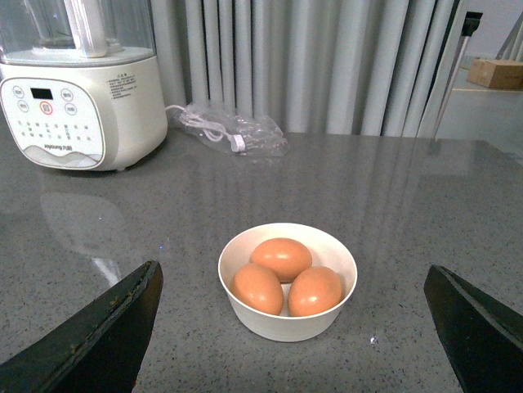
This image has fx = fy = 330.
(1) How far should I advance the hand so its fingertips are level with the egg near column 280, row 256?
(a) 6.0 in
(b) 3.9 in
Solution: (a)
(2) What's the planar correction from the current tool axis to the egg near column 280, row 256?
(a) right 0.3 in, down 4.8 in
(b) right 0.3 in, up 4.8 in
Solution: (a)
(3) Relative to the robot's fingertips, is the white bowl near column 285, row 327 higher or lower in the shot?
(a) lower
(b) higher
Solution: (a)
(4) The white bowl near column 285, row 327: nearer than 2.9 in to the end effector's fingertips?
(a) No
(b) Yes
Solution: (a)
